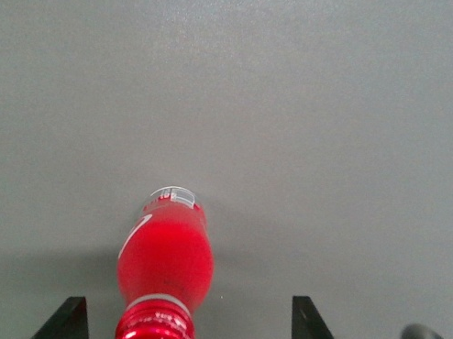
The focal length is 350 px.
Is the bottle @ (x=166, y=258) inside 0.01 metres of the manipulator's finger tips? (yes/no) no
